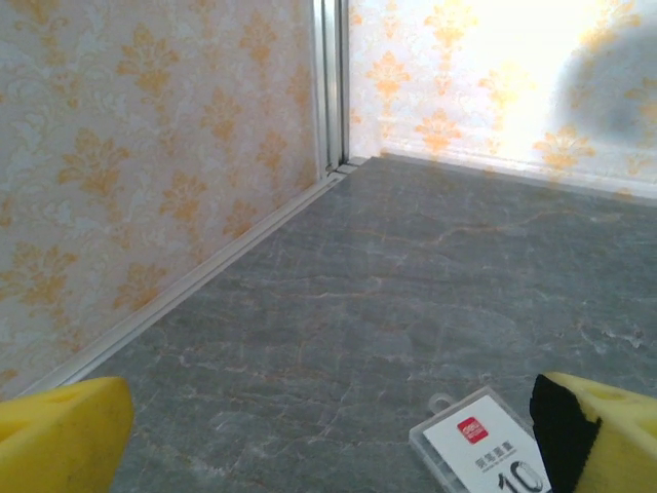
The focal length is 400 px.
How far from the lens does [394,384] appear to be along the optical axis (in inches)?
9.52

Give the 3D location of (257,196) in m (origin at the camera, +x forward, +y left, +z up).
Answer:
(0.491, 0.081, 0.062)

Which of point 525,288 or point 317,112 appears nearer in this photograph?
point 525,288

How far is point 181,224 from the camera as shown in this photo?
401 mm

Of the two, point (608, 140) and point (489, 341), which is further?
point (608, 140)

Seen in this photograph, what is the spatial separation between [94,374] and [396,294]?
0.21 metres

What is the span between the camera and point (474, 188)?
1.494ft

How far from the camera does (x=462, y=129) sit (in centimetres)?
49.5

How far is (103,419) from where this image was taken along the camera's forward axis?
0.279 ft

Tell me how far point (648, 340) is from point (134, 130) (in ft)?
1.33

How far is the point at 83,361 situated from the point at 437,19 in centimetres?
48.3

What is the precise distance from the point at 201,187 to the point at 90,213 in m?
0.12

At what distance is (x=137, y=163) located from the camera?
0.34 metres

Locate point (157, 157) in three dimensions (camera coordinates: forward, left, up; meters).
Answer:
(0.358, 0.148, 0.080)

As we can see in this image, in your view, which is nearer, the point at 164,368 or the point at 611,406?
the point at 611,406

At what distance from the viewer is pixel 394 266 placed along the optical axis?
13.40 inches

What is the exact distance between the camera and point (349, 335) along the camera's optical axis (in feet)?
0.91

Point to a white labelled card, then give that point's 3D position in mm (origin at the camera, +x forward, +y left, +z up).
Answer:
(477,446), at (197, -76, -98)
